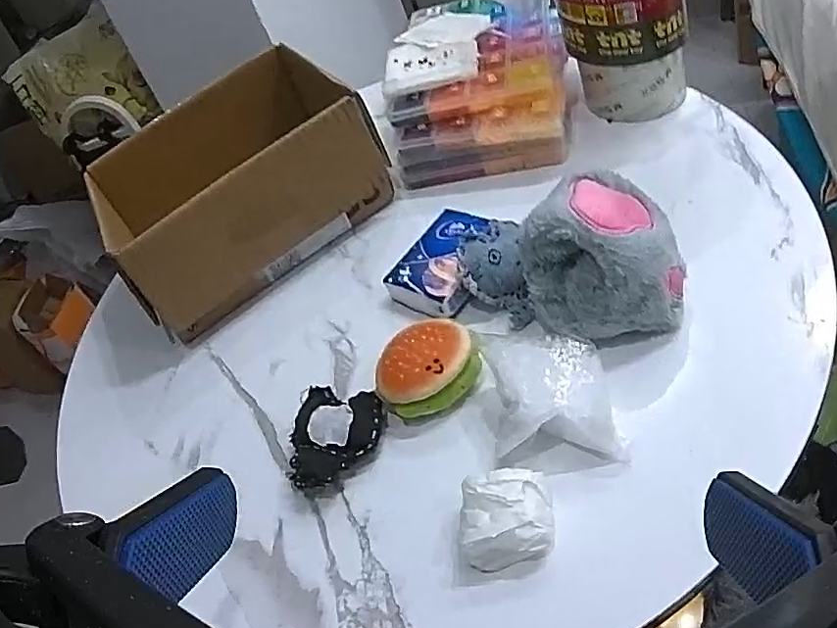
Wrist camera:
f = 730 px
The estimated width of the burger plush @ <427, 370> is 60 mm.
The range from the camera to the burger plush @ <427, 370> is 398 mm.
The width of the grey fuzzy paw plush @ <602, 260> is 87 mm.
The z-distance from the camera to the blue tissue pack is 462 mm.
